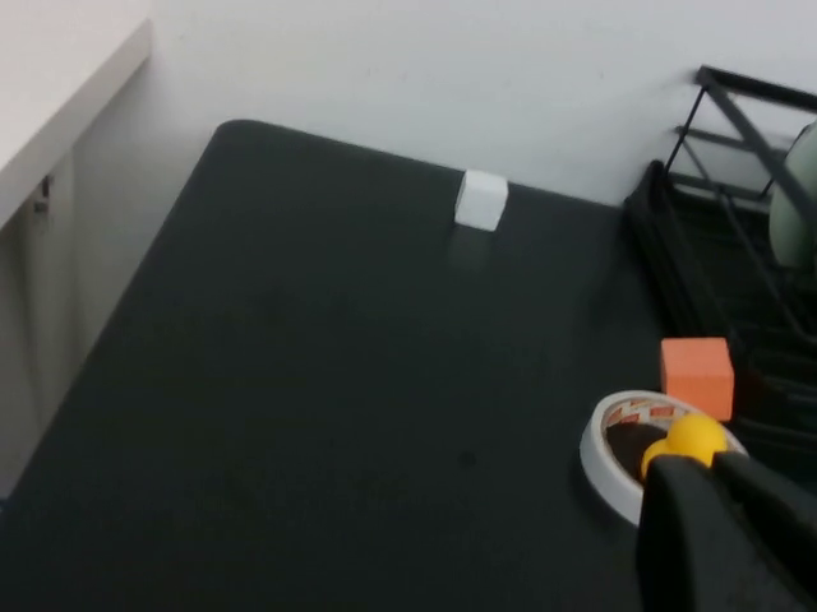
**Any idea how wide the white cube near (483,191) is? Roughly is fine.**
Around 4 cm.

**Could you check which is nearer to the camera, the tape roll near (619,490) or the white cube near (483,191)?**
The tape roll.

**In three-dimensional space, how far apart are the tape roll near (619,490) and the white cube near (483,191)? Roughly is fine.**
Around 27 cm.

